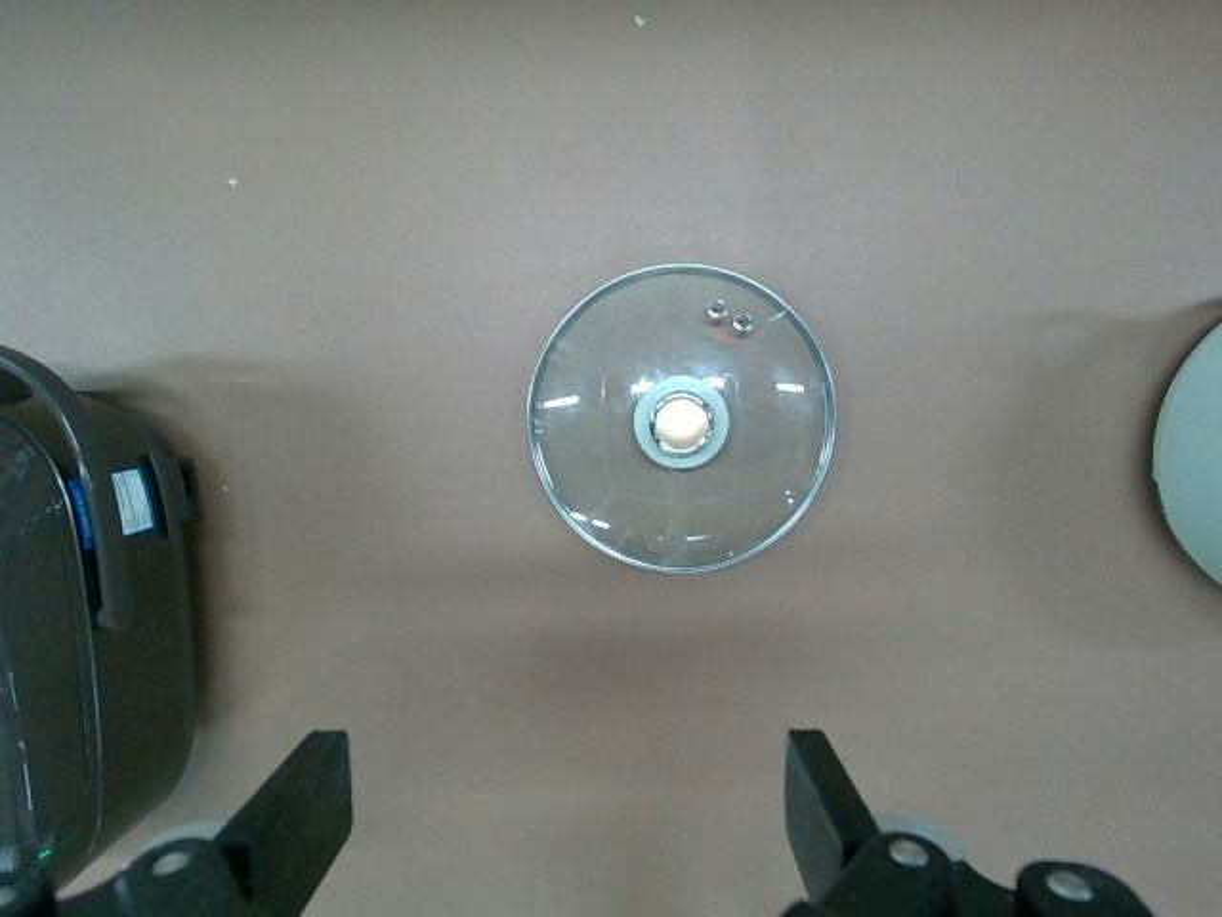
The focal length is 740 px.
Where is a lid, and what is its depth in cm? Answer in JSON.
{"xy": [680, 409], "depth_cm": 53.8}
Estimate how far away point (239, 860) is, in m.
0.112
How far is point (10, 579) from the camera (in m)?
0.449
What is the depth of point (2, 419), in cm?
46.3
